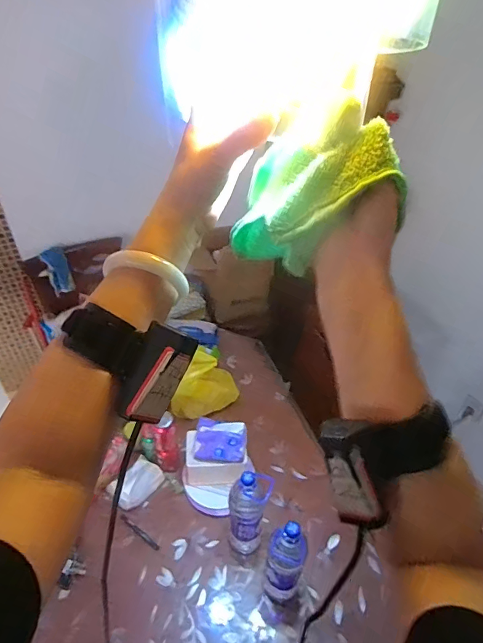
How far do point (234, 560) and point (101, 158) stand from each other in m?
1.464

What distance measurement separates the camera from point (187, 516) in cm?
116.6

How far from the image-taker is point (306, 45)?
0.429 meters

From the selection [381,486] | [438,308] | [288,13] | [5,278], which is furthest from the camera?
[438,308]

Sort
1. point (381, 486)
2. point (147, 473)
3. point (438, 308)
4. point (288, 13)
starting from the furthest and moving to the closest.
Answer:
1. point (438, 308)
2. point (147, 473)
3. point (288, 13)
4. point (381, 486)

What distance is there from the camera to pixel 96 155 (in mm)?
1617

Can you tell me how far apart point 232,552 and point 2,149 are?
1.516m

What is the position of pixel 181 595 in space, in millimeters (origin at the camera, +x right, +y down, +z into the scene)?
(-145, 657, 1013)

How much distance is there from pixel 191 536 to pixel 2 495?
98.0cm

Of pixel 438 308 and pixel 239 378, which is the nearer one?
pixel 239 378

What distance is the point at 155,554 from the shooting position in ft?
3.547

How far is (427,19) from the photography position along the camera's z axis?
427 millimetres

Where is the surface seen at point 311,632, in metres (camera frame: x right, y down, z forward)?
(0.159, 0.707, 0.965)

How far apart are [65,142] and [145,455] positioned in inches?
46.12

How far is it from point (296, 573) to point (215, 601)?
226mm

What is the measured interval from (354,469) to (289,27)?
0.421m

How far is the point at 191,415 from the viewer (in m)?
1.353

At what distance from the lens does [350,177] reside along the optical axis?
29.6 cm

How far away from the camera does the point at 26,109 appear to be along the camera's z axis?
1.436 m

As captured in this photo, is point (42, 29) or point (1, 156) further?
point (1, 156)

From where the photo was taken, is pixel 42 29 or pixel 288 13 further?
pixel 42 29

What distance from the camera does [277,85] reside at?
1.514 ft

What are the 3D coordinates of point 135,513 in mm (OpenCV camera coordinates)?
(-290, 527, 1153)
